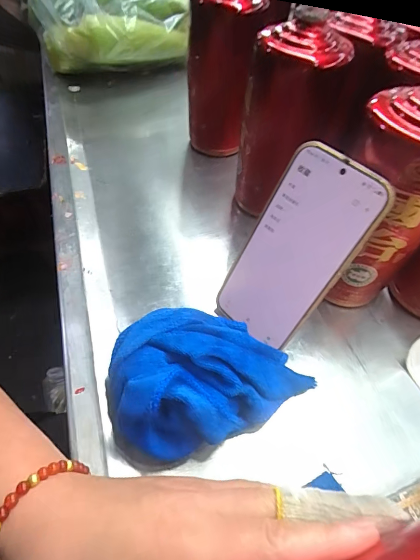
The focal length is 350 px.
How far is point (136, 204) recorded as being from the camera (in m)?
0.400

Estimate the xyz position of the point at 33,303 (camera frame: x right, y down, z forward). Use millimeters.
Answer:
(-568, 75, 1130)

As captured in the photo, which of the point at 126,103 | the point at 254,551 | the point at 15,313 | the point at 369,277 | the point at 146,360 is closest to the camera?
the point at 254,551

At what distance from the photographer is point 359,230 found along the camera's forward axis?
8.94 inches

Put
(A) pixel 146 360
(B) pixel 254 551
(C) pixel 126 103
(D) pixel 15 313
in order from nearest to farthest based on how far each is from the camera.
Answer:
(B) pixel 254 551
(A) pixel 146 360
(C) pixel 126 103
(D) pixel 15 313

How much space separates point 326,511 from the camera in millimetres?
161

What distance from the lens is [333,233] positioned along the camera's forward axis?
239mm

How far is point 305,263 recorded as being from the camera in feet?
0.849

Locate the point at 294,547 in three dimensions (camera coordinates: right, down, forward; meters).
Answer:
(0.035, 0.110, 0.144)

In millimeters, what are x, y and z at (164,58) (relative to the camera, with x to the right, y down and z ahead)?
(-69, -336, 530)

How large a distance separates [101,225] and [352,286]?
10.40 inches

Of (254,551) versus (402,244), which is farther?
(402,244)

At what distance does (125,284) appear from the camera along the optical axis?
33.5 centimetres

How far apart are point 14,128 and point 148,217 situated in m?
1.032

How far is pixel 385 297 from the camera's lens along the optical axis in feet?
1.121

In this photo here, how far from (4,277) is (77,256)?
902mm

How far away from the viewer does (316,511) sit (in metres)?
0.161

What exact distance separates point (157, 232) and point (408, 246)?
0.776 ft

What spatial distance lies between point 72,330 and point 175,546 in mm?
197

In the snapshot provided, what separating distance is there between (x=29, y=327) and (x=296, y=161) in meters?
1.141

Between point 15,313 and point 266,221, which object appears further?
point 15,313

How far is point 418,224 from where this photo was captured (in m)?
0.235

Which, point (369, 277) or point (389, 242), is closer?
point (389, 242)
